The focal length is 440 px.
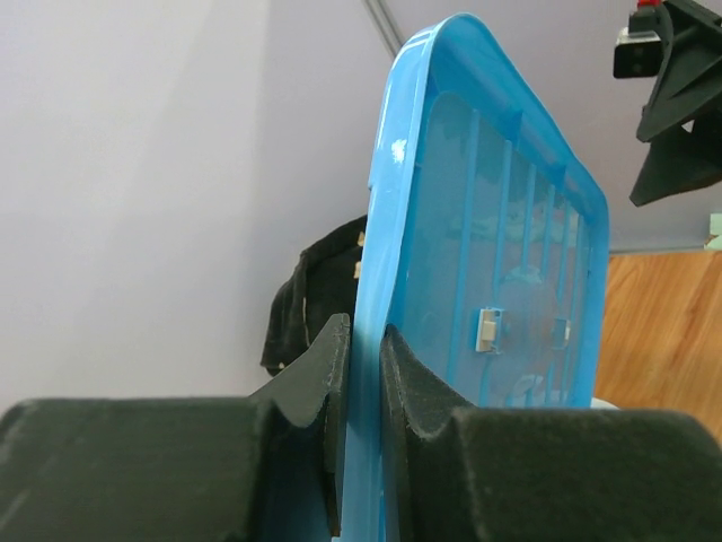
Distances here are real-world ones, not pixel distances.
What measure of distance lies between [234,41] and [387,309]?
2.445ft

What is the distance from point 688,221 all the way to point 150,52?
3.107 ft

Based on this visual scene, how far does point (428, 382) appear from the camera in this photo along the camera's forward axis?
92 mm

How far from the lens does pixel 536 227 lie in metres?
0.270

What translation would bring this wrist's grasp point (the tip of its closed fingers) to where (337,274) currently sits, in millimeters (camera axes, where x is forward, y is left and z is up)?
(536, 46, 19)

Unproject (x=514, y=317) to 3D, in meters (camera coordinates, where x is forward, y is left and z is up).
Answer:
(0.248, -0.083, -0.024)

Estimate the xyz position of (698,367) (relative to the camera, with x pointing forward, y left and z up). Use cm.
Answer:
(56.1, -42.7, -11.9)

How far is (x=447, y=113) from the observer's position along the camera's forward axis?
0.590 feet

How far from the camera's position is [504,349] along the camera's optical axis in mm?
239

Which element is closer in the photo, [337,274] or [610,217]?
[337,274]

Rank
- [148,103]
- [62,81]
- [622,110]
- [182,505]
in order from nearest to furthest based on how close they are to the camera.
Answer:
[182,505] < [62,81] < [148,103] < [622,110]

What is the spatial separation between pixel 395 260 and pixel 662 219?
0.891 meters

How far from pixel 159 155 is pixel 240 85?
18.5 centimetres

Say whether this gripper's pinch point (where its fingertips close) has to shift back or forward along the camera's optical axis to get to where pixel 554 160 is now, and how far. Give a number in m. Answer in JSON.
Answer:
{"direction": "forward", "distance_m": 0.121}

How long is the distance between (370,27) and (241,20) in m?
0.284

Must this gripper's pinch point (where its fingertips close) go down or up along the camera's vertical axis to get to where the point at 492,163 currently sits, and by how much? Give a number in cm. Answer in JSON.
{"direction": "up", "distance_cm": 7.3}

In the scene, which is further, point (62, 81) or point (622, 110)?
point (622, 110)

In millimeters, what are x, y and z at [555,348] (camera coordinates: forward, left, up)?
(306, -131, -51)

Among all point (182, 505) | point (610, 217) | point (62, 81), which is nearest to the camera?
point (182, 505)

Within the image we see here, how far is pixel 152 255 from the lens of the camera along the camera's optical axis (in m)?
0.637

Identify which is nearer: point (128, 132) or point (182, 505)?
point (182, 505)

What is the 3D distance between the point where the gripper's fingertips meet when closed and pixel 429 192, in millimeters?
62

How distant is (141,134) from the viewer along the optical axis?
2.068 ft

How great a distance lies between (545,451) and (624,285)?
2.764 feet

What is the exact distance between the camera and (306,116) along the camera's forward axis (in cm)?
79.9

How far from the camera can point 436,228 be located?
0.180 meters

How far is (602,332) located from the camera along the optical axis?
0.695 metres
